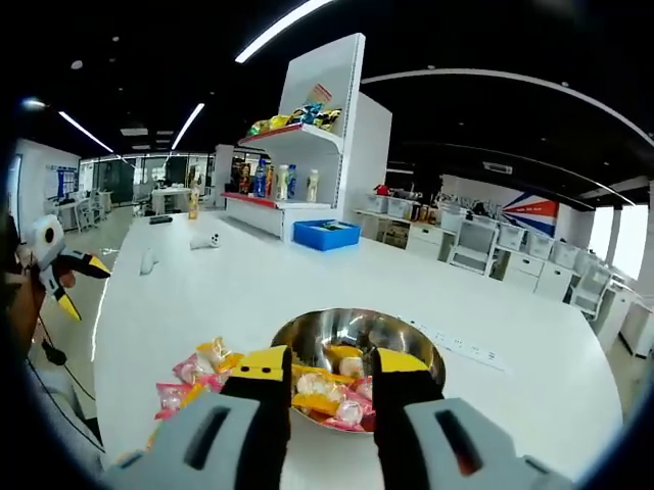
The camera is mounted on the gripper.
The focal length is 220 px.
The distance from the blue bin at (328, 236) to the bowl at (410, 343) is 66.0 cm.
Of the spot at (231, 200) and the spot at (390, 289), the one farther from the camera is the spot at (231, 200).
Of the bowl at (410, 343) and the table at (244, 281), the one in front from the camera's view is the bowl.
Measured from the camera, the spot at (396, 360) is 9.1 cm away.
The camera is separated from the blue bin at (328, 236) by 87.7 cm.
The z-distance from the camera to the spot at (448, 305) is 52.4 cm.
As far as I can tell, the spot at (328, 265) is 73.1 cm from the camera.
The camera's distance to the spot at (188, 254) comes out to 63.4 cm.
